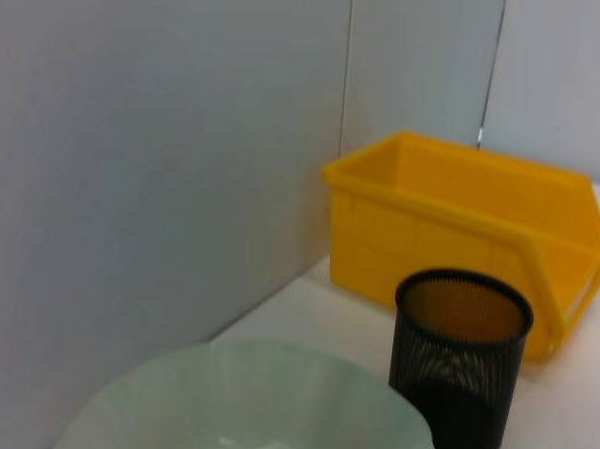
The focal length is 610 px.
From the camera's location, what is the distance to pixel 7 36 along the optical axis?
0.300 metres

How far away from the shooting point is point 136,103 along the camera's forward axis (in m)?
0.375

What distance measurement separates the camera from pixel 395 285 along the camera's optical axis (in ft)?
1.764

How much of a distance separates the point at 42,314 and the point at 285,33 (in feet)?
0.884

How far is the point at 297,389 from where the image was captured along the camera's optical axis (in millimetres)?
408

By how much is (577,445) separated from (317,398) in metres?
0.182

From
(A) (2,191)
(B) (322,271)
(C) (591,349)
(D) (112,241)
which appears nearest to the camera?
(A) (2,191)

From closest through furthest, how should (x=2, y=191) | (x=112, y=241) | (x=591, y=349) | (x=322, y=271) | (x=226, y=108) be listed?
1. (x=2, y=191)
2. (x=112, y=241)
3. (x=226, y=108)
4. (x=591, y=349)
5. (x=322, y=271)

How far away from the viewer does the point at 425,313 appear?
433 millimetres

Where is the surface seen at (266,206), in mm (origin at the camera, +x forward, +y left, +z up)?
(517, 29, 15)

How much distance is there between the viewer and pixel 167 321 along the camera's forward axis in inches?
17.90

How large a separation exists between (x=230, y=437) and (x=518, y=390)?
0.731 ft

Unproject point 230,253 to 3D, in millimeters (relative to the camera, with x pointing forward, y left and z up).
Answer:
(494, 57, -23)

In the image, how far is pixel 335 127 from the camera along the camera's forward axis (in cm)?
57.3

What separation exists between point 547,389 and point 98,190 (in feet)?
1.176

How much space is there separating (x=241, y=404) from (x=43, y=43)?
0.250m

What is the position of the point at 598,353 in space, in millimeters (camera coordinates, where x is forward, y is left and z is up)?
(515, -246, -106)

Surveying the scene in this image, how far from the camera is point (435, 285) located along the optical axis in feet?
1.394

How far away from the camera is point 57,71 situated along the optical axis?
326mm

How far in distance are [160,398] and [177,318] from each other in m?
0.086

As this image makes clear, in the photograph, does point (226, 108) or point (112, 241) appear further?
point (226, 108)

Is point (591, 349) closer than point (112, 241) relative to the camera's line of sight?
No
